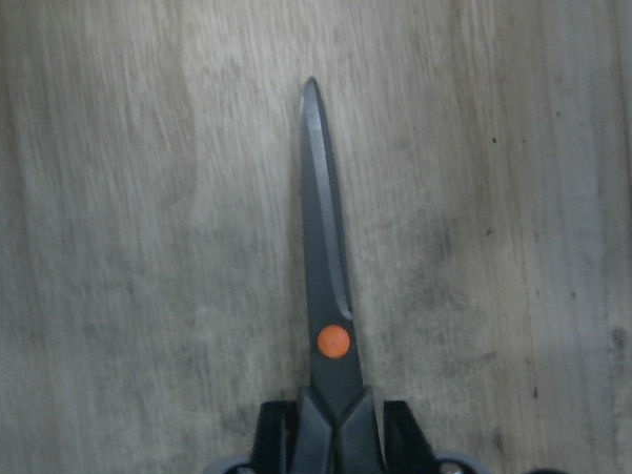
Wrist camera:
**Question:** Say how far the tool tip is from the scissors. Give it in mm. Reply in plain English.
**Answer:** About 13 mm straight-line.

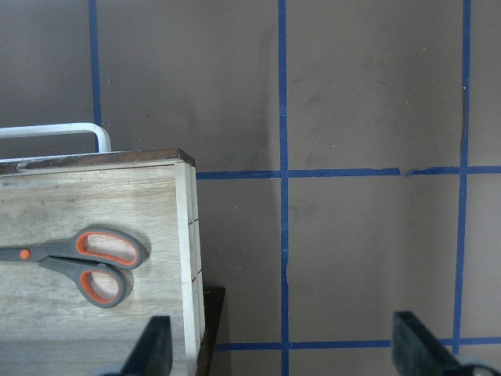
**Question:** Say how far the tool tip is from the scissors. Give it in mm. Reply in plain English.
**Answer:** About 278 mm straight-line.

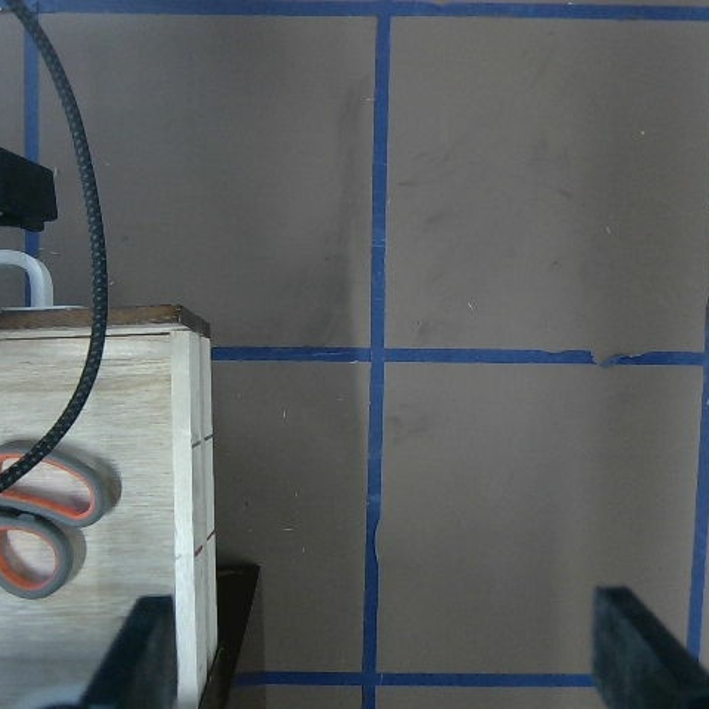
**Question:** Say how far the tool tip is from the scissors. Give it in mm. Reply in plain English.
**Answer:** About 277 mm straight-line.

